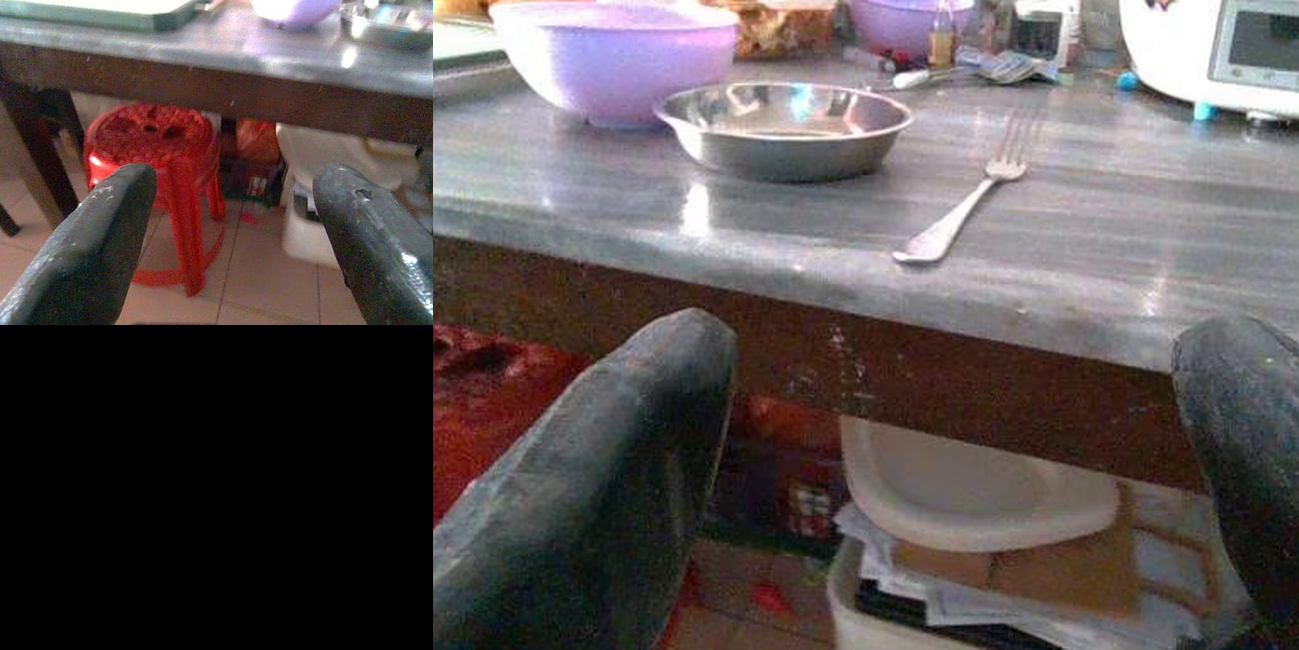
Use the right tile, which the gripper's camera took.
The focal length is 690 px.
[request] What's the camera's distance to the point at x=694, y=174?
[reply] Close to 35.7 centimetres.
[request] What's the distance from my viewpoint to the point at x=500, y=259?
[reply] Somewhere near 32.6 centimetres.
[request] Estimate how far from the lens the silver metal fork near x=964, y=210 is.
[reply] It's roughly 32.9 centimetres from the lens.
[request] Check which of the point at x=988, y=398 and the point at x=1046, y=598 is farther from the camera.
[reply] The point at x=1046, y=598 sits farther back.
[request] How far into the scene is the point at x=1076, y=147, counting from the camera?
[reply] Looks like 45.6 centimetres.
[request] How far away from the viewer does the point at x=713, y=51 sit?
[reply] Roughly 41.0 centimetres.
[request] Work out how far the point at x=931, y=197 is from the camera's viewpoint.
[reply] Roughly 34.8 centimetres from the viewpoint.
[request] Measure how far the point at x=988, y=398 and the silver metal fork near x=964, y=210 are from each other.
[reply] Best guess: 9.5 centimetres.
